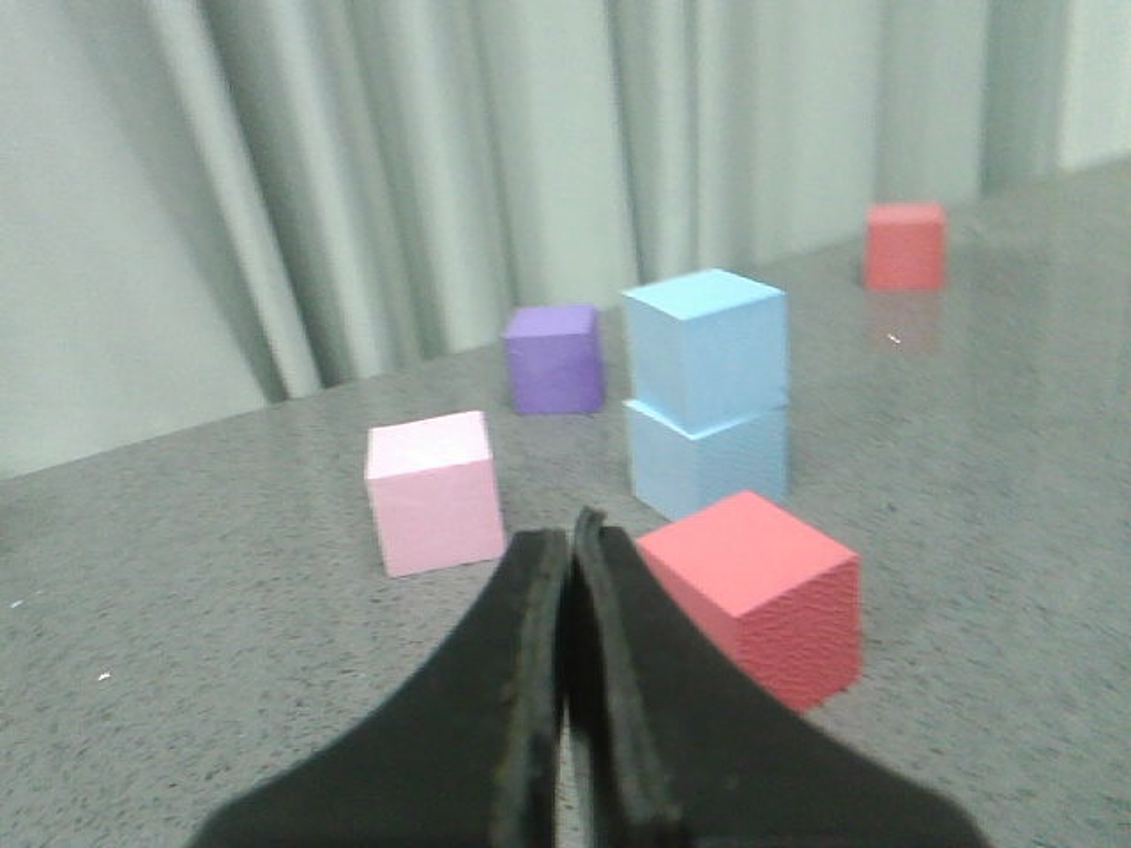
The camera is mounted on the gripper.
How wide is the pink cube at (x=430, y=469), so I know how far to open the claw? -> Just about 6.2 centimeters.
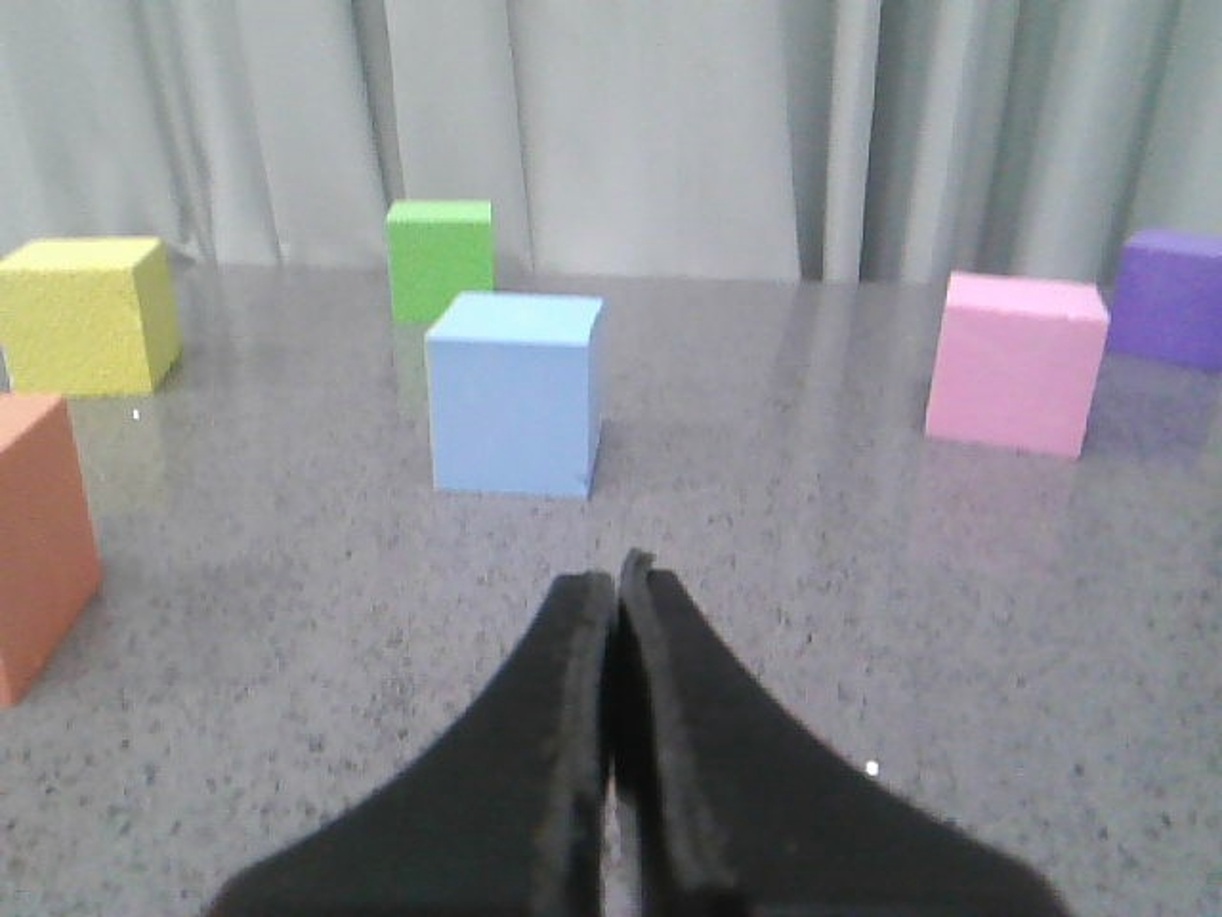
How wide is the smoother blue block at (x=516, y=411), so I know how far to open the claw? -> Just about 6.2 centimeters.
